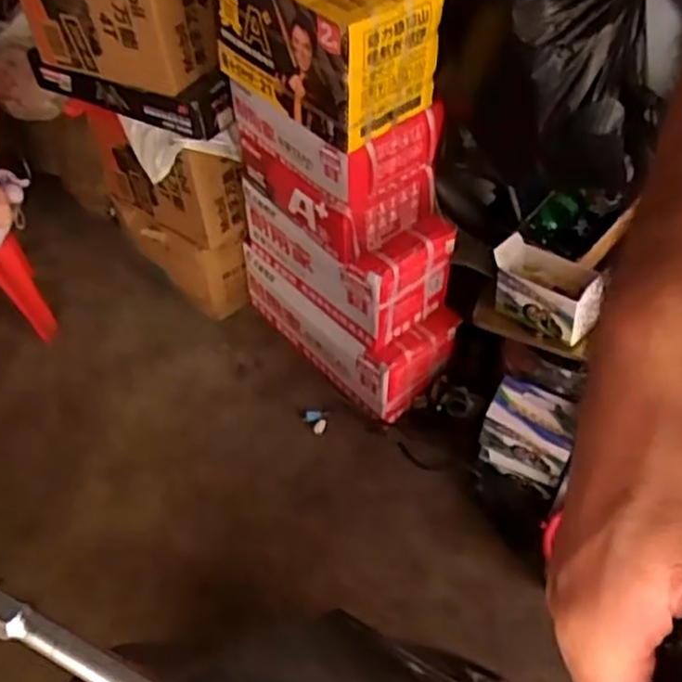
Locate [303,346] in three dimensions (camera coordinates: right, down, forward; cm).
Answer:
(-8.8, 1.3, 171.9)

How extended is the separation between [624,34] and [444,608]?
101.5 cm

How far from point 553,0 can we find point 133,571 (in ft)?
3.982

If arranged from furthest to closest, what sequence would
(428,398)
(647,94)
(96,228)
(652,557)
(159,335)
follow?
(96,228), (159,335), (428,398), (647,94), (652,557)

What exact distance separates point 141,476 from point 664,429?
142.6 cm

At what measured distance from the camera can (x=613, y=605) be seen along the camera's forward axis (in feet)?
0.669

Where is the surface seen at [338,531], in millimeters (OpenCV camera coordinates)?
(-5, 374, 1435)

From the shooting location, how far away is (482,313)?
1.389 m

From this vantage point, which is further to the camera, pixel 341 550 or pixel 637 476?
pixel 341 550

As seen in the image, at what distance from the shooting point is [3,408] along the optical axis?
1.681 m

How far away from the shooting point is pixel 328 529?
143.7 cm

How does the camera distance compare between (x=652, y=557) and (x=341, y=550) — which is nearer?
(x=652, y=557)

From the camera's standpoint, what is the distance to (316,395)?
166.4 centimetres

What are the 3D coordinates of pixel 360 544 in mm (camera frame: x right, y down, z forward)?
(38, 396, 1424)

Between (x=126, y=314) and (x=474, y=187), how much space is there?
0.884m

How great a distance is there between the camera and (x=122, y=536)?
1.428m

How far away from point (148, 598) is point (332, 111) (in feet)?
3.128

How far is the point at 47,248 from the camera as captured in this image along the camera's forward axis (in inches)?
83.76

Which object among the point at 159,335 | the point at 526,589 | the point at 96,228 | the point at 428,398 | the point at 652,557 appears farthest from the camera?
the point at 96,228

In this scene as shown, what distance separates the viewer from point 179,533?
4.698 feet

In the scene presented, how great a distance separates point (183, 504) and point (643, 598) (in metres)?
1.349

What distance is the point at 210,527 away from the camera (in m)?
1.435

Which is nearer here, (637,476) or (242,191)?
(637,476)
